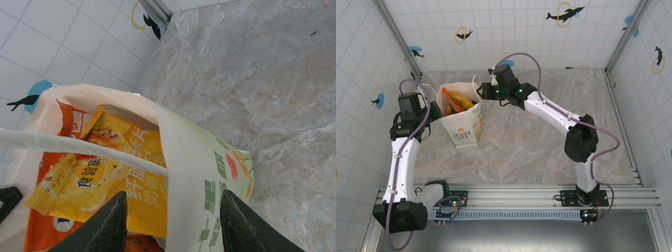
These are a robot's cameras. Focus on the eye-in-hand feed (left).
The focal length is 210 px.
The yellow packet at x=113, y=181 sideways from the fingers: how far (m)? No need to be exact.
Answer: That's 0.04m to the left.
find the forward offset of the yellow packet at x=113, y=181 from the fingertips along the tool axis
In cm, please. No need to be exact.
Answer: 5cm more.
